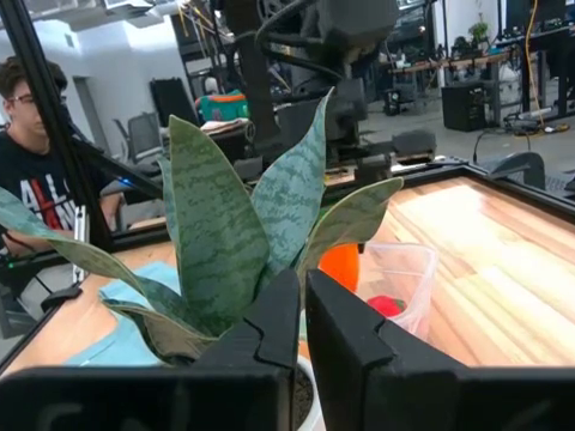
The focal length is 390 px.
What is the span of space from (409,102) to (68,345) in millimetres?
4899

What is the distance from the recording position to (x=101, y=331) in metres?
0.493

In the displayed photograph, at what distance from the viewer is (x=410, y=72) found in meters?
4.460

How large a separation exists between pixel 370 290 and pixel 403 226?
0.793 ft

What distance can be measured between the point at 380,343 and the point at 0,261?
0.924m

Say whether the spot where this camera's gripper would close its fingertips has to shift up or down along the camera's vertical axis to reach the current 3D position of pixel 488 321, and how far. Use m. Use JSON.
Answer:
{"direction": "down", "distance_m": 0.080}

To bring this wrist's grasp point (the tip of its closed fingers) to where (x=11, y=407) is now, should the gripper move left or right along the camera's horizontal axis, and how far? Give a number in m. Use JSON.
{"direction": "left", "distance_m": 0.031}

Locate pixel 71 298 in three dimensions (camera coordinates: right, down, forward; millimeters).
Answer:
(-346, 133, 604)

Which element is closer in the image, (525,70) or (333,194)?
(333,194)

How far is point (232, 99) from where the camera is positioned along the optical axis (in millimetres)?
1203

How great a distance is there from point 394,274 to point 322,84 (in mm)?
190

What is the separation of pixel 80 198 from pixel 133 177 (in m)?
0.105

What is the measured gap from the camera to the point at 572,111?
3.991 metres

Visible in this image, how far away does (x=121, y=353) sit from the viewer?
424 millimetres

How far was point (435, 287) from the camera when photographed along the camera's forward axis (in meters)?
0.443

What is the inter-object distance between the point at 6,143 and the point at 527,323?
5.100 ft

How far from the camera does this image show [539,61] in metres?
3.973

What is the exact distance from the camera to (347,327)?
7.3cm

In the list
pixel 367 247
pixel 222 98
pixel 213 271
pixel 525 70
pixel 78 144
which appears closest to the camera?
pixel 213 271

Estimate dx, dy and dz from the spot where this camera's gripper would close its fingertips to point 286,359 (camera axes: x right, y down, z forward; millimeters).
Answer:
(-5, 4, -48)

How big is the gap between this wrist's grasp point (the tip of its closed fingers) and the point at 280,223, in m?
0.108

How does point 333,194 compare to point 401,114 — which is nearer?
point 333,194

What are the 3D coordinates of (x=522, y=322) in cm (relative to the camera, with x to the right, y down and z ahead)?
(21.4, 9.7, 36.2)

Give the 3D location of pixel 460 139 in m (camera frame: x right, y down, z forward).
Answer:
(1.683, -0.742, 3.881)

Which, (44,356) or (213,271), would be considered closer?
(213,271)

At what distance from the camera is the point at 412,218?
0.642 m

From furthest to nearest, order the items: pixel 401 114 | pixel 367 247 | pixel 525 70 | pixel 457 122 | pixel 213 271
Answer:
pixel 401 114, pixel 457 122, pixel 525 70, pixel 367 247, pixel 213 271
